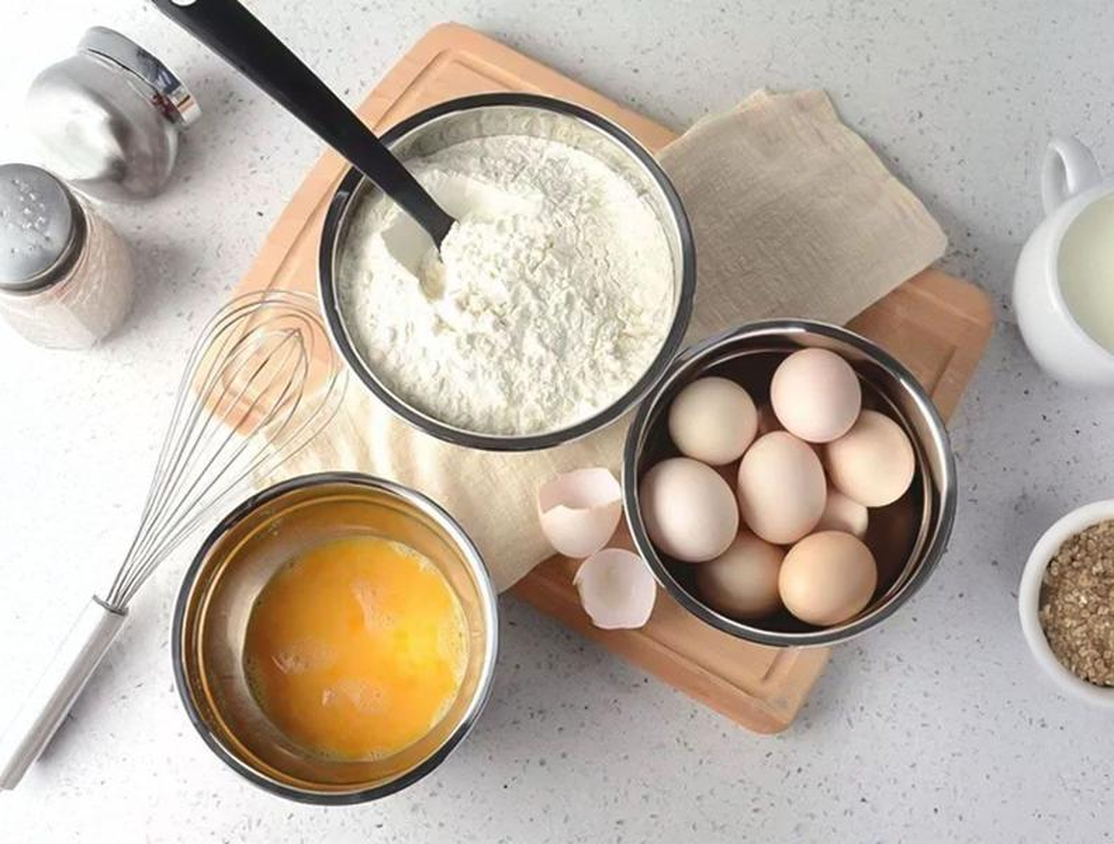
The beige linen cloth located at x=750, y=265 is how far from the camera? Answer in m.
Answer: 0.966m
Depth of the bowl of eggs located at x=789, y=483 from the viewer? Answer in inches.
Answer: 34.8in
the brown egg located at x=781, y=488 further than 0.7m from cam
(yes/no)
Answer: yes
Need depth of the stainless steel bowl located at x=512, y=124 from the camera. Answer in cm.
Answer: 93.3cm
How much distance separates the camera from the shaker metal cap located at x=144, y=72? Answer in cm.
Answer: 98.4cm
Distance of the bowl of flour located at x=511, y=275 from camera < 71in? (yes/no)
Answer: yes
